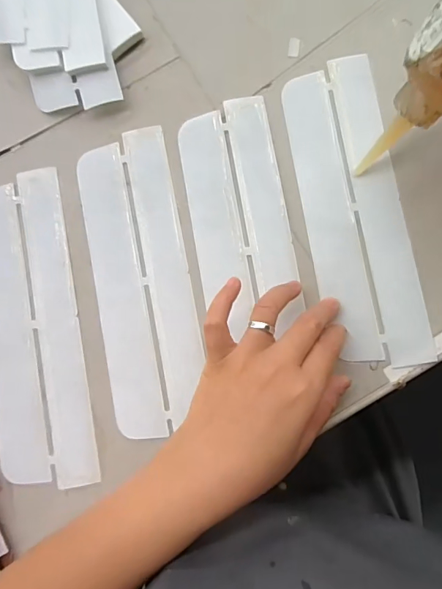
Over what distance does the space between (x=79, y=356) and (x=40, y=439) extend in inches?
2.46

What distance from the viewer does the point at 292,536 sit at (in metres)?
0.26

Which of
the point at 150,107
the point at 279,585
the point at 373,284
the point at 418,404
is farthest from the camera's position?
the point at 418,404

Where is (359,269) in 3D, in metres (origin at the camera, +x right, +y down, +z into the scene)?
(0.099, -0.018, 0.307)

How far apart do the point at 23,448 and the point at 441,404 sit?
657 millimetres

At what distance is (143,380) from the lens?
313 millimetres

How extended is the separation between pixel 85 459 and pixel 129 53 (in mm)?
301

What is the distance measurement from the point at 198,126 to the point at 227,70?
0.162 ft

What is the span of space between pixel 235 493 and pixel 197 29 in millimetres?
326

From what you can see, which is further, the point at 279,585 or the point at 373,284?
the point at 373,284

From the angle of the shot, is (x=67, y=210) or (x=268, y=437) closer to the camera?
(x=268, y=437)

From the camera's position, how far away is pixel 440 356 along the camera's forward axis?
29.3 cm

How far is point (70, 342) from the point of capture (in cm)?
32.4

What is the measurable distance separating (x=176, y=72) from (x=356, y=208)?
172 millimetres

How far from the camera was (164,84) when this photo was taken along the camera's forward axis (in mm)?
334

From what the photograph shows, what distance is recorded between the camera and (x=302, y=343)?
25.4cm

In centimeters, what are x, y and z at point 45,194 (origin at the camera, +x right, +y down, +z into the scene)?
(-13.1, -7.5, 33.4)

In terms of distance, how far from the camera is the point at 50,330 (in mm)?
326

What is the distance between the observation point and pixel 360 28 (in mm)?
322

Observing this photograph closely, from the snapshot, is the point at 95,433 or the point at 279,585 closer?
the point at 279,585

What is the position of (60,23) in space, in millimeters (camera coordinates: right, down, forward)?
(-118, -201, 326)

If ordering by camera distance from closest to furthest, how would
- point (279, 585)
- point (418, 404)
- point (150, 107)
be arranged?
point (279, 585) < point (150, 107) < point (418, 404)

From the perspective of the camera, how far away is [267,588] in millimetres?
219
